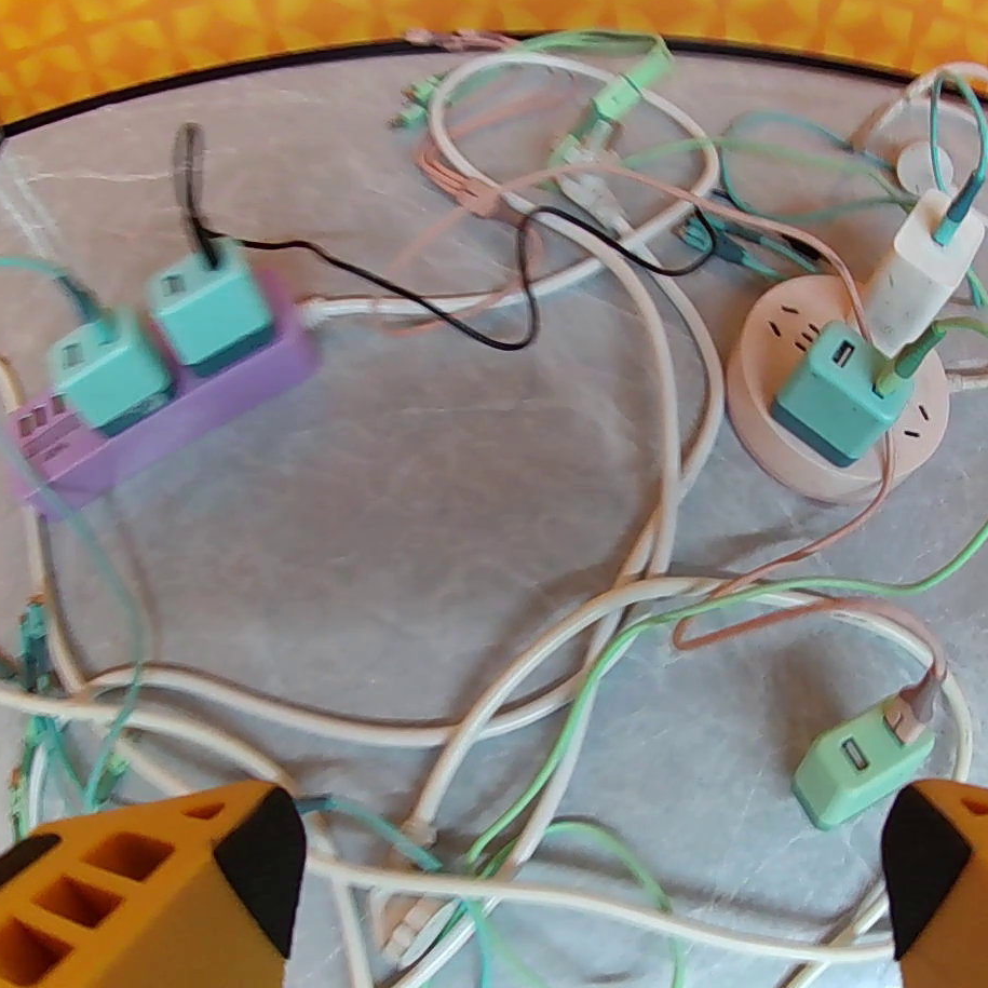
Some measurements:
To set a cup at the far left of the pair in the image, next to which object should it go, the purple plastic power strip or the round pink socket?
The purple plastic power strip.
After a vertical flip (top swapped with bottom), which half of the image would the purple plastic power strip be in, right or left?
Left.
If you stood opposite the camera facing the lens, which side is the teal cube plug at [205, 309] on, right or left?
Right.
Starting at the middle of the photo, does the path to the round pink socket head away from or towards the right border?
Towards.
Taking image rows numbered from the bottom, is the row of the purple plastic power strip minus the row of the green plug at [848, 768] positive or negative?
Positive.
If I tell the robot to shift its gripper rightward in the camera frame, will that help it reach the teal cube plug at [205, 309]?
No.
